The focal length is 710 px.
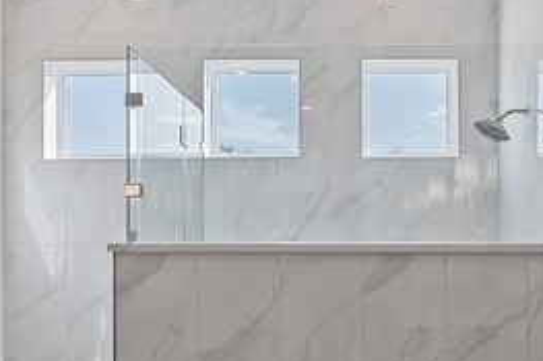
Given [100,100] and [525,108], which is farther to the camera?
[100,100]

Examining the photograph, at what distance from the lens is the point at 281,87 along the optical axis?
2939 mm

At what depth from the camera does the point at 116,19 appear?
4.12 m

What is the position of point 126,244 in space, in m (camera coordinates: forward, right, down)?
(2.66, -0.52, 0.24)

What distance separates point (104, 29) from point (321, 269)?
7.31ft

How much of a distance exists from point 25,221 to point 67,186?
0.97 ft

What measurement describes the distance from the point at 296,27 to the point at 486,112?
147 cm

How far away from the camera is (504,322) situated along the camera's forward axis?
8.11ft

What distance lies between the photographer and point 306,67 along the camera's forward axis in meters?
2.93

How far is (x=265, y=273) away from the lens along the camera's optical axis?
2.58 m

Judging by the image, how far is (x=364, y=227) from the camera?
2.68 meters

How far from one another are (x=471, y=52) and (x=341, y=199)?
86cm

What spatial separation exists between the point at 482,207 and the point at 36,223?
2508mm

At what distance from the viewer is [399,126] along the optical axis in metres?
2.88

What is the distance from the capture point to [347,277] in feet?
8.38

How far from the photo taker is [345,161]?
2866 millimetres

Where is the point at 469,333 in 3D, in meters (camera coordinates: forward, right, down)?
(2.48, 0.72, 0.55)

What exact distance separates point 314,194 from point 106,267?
1.66 metres

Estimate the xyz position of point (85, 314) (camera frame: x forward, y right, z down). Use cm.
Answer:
(399, -100, 74)

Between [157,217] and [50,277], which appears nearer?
[157,217]

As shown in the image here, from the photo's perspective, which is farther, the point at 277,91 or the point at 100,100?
the point at 100,100
